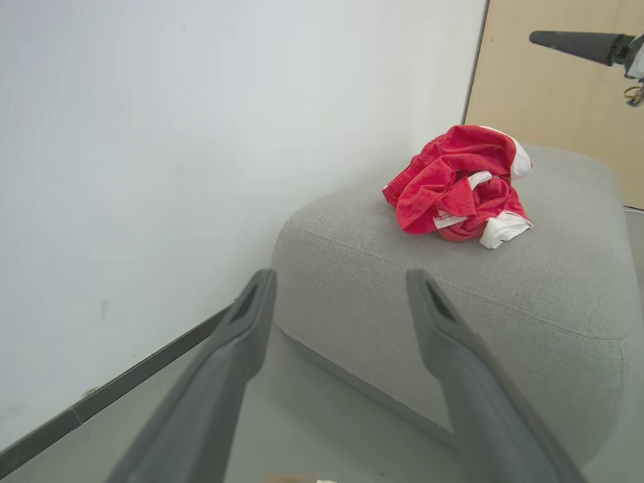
The picture puts pixel x=434, y=27 at a depth of 114.7 centimeters.
The direct distance between pixel x=156, y=21 and pixel x=265, y=173 works out to 33.7 centimeters.
Measured from the camera, pixel x=265, y=173 is 73.7 centimeters away.
Pixel x=156, y=21 lies at roughly 46.7 centimeters from the camera.
Comparing pixel x=482, y=271 with pixel x=151, y=379, the nearer to the camera is pixel x=482, y=271.
When pixel x=27, y=388 and pixel x=358, y=152 are compared by distance to the camera, the closer is pixel x=27, y=388.
